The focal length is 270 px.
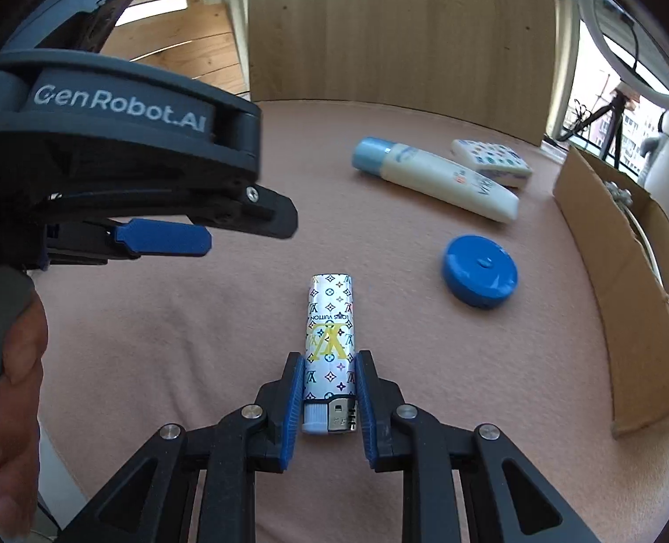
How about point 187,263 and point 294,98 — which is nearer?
point 187,263

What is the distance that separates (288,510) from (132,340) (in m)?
0.13

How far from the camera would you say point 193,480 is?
53 millimetres

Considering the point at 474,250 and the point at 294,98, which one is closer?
the point at 474,250

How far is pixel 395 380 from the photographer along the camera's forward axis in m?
0.12

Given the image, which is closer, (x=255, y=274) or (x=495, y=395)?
(x=495, y=395)

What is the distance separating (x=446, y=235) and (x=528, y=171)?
0.433 ft

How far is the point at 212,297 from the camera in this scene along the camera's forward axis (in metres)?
0.15

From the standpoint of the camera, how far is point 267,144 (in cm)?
29.3

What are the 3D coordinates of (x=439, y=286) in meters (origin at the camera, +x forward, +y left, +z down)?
(0.151, -0.061, 0.008)

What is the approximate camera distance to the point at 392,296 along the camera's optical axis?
0.15 m

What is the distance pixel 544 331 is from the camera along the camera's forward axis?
126 mm

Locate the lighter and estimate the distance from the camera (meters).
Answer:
[330,337], 0.119 meters

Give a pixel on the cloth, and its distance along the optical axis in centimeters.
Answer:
(194, 328), 13.8 centimeters

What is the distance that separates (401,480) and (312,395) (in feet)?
0.18

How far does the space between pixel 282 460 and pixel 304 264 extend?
0.394 ft

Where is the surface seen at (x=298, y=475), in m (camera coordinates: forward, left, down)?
(0.090, 0.015, 0.085)

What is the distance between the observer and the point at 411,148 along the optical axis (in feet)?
0.67

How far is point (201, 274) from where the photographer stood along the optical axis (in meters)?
0.16
